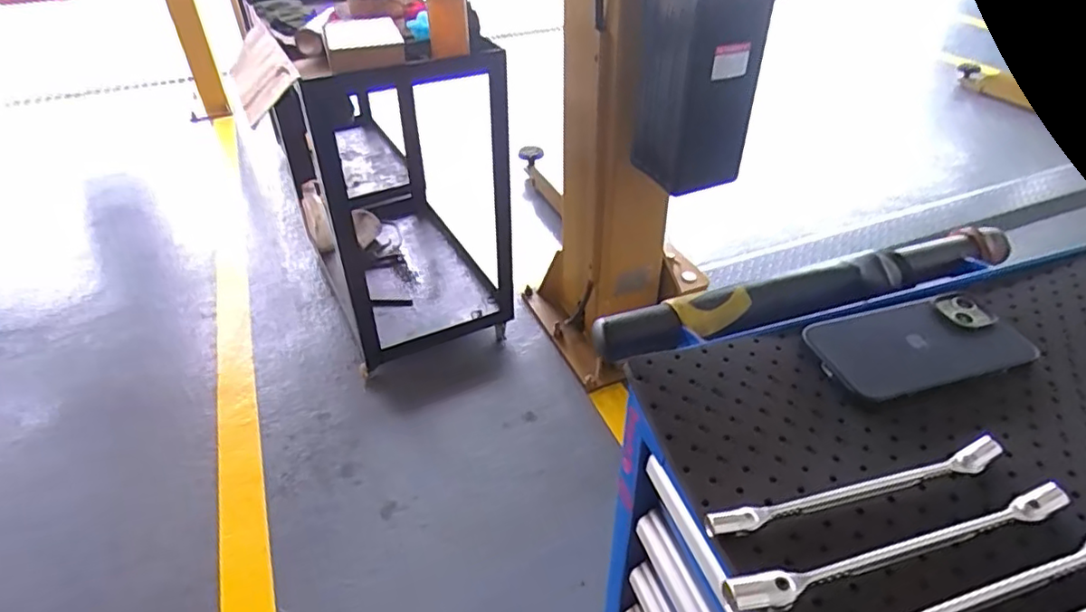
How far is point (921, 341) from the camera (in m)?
0.43
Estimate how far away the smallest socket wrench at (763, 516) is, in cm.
34.8
